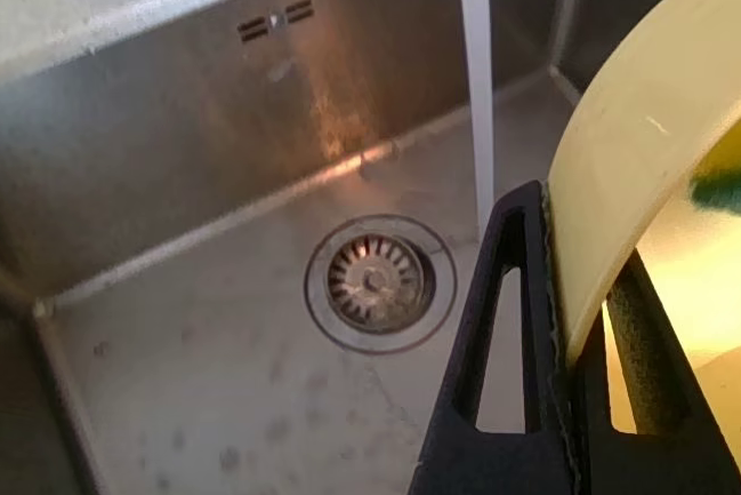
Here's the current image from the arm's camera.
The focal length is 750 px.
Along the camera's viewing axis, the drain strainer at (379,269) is 0.61 meters out.
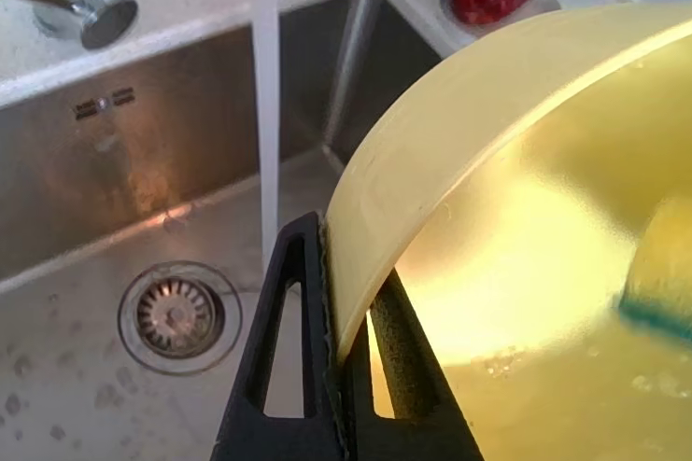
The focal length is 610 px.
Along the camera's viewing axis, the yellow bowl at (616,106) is 0.16 meters out.
